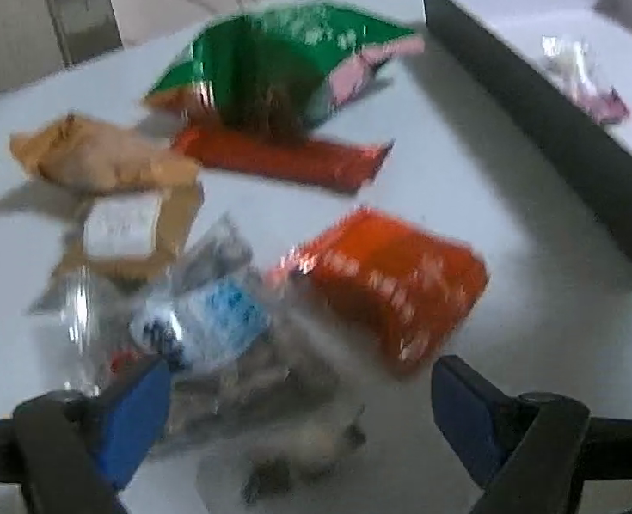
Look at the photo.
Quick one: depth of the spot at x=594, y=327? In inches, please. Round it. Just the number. 8
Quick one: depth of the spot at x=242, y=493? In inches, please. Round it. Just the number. 7
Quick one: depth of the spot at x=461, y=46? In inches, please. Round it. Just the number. 15
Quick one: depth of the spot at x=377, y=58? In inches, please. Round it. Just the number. 12
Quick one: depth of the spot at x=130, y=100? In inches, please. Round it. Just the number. 16
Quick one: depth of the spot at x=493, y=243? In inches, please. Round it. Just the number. 10
